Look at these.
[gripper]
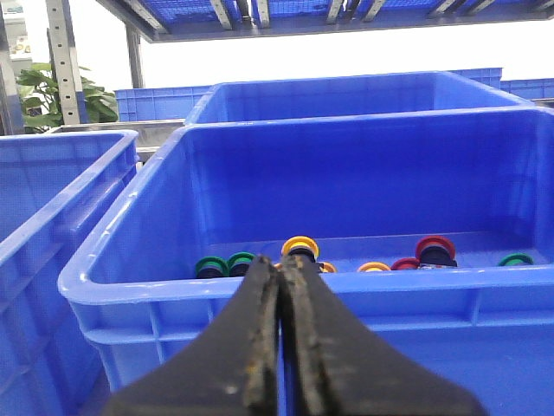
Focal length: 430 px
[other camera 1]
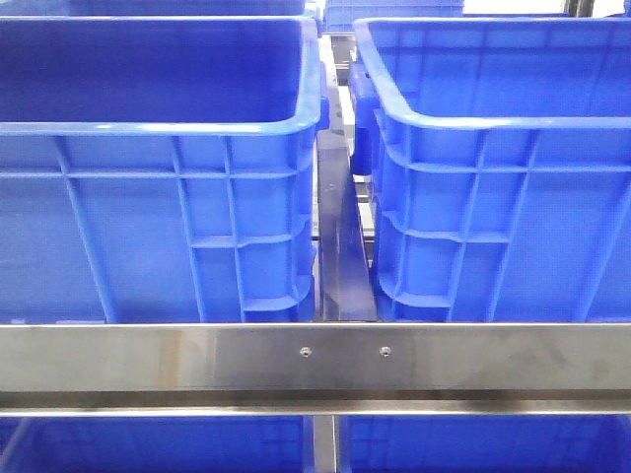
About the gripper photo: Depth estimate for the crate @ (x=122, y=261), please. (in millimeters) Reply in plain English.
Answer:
The z-distance from the camera to the crate @ (x=122, y=261) is 278 mm.
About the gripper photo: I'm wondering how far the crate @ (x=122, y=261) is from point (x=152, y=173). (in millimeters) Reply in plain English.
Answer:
The segment joining point (x=152, y=173) and the crate @ (x=122, y=261) has a length of 101 mm.
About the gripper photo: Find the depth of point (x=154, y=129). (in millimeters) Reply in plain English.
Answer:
Relative to the camera, point (x=154, y=129) sits at a depth of 1091 mm.
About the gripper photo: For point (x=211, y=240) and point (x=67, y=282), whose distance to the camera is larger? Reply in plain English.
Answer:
Looking at point (x=211, y=240) and point (x=67, y=282), the one further back is point (x=211, y=240).
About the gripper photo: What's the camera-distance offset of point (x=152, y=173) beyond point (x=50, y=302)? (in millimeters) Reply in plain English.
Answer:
Depth-wise, point (x=152, y=173) exceeds point (x=50, y=302) by 58 mm.
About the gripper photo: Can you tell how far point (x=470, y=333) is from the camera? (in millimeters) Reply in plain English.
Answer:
The distance between the lens and point (x=470, y=333) is 225 mm.
